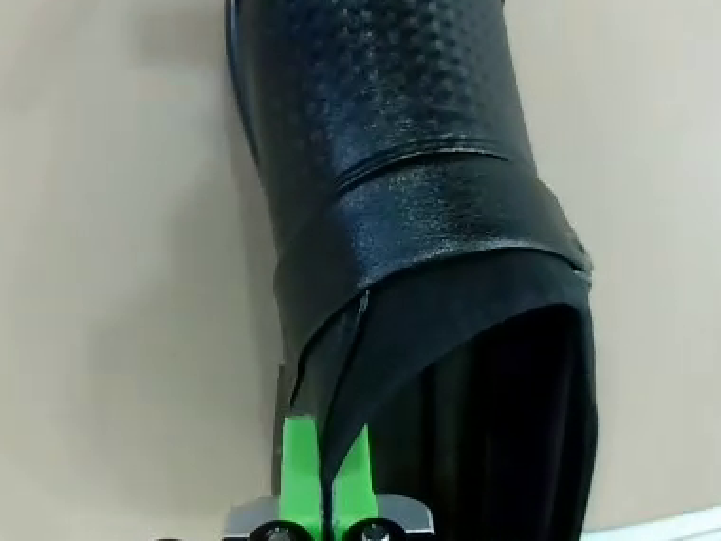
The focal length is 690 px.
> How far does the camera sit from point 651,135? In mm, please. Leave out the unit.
262
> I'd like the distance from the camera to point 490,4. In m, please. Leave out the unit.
0.156
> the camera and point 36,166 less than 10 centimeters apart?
no
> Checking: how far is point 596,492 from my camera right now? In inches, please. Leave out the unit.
11.9
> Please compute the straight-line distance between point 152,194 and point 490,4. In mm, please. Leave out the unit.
125
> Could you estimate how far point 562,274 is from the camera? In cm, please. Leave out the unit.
12.6
